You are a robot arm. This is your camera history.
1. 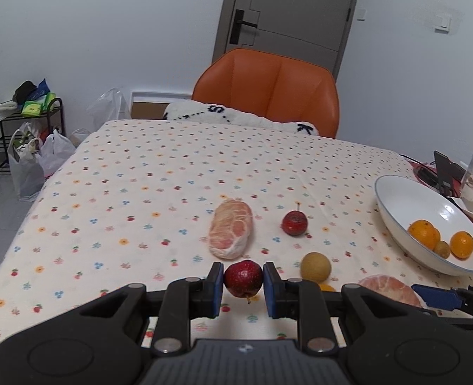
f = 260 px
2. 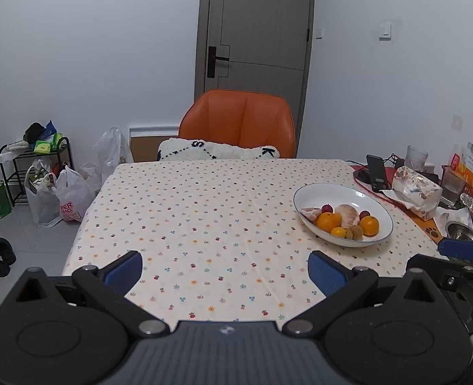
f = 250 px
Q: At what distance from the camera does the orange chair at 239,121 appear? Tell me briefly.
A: It's about 103.3 centimeters away.
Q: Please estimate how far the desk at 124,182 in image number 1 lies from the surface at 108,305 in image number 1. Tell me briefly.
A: I'd say 22.6 centimeters.
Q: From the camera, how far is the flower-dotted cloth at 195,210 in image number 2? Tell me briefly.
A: The flower-dotted cloth at 195,210 in image number 2 sits about 48.1 centimeters away.
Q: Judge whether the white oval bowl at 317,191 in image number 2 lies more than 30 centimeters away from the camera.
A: yes
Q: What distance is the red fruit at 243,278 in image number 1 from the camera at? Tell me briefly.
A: Roughly 13.8 centimeters.
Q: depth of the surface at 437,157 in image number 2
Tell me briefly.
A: Depth: 82.5 centimeters.
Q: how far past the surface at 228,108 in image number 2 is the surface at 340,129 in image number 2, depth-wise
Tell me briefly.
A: Depth difference is 50.1 centimeters.
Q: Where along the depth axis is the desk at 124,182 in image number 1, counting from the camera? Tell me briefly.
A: I'd estimate 28.6 centimeters.
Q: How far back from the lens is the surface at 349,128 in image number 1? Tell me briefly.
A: Approximately 154.9 centimeters.
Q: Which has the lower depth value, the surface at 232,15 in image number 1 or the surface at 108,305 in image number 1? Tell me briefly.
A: The surface at 108,305 in image number 1 is closest.
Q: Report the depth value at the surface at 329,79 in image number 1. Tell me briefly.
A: Its depth is about 75.1 centimeters.
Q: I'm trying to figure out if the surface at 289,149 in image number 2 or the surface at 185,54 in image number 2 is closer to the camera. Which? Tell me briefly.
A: the surface at 289,149 in image number 2
